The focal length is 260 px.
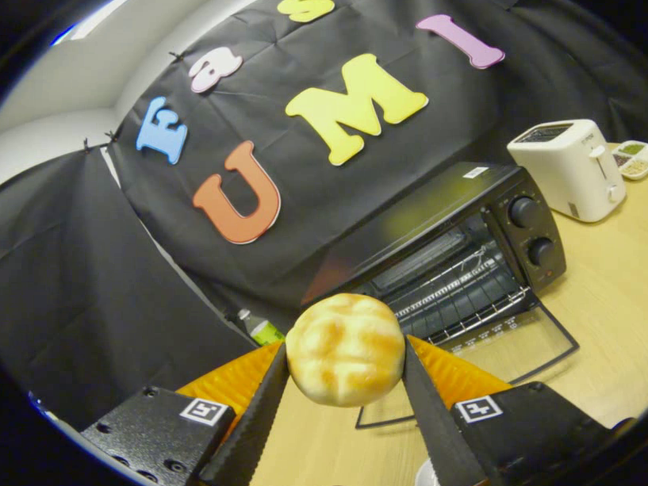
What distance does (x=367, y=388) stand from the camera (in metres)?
0.103

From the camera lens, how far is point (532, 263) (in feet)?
0.780

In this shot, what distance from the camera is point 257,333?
0.554 m

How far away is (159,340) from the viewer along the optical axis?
706 millimetres

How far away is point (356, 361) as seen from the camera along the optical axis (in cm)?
11.1

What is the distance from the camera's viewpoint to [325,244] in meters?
0.784

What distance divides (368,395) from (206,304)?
970mm

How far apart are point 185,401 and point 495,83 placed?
0.936 metres

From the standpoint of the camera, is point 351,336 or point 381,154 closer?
point 351,336

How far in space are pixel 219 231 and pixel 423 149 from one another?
0.743 meters

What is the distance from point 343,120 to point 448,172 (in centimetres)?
43.3

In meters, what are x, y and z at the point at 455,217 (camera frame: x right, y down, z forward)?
(0.138, -0.031, 0.247)

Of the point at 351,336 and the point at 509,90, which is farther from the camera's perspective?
the point at 509,90

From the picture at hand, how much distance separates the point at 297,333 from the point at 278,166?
2.462 feet

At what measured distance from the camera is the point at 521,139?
0.376 metres

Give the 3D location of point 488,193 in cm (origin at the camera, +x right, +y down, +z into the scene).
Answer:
(17.1, -6.1, 22.8)

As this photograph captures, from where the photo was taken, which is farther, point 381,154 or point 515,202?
point 381,154

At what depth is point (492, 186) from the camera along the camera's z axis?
0.740ft

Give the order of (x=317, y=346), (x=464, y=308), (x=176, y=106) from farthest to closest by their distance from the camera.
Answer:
1. (x=176, y=106)
2. (x=464, y=308)
3. (x=317, y=346)

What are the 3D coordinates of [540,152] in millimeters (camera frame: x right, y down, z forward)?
(330, -166, 272)

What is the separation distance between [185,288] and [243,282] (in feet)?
0.828

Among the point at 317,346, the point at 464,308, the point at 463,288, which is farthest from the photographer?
the point at 463,288

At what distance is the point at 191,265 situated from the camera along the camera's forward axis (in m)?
0.945
